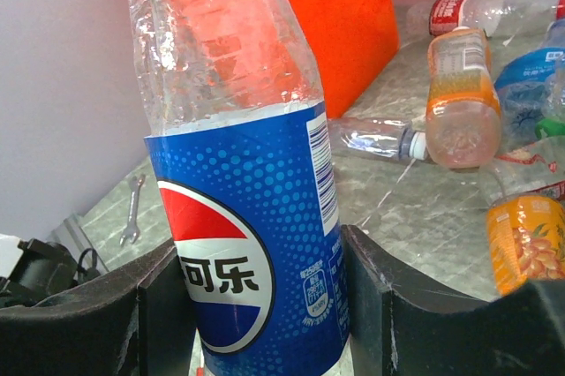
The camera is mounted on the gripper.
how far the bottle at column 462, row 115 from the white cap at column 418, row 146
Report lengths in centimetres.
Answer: 7.8 cm
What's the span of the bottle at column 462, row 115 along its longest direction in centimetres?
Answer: 15.7 cm
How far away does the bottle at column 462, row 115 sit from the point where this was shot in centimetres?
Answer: 37.4 cm
